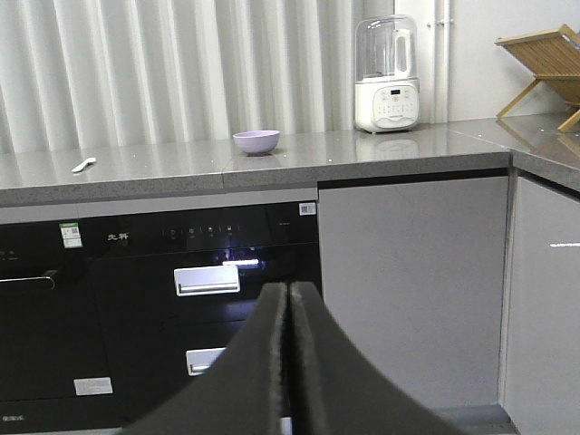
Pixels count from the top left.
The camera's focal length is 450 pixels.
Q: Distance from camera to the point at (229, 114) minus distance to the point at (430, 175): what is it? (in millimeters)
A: 649 millimeters
